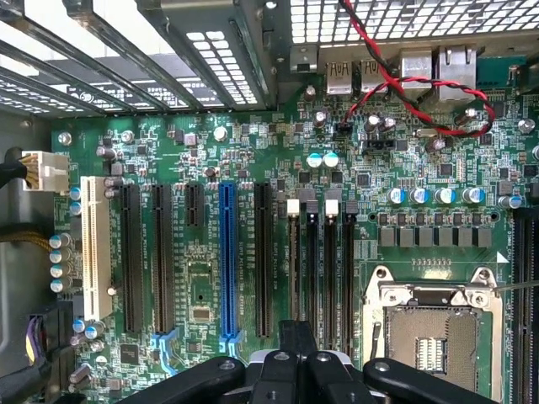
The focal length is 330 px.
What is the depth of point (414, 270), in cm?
19.0
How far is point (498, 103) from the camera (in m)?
0.182
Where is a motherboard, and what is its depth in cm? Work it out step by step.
Position in the image: (220, 226)
Opposite edges: (71, 241), (532, 241)
Apparent span = 532 - 71 = 461 px
Actual span: about 27.2 cm
Depth = focal length * actual span / apparent span = 330 * 27.2 / 461 = 19.5 cm
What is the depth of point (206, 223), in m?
0.203
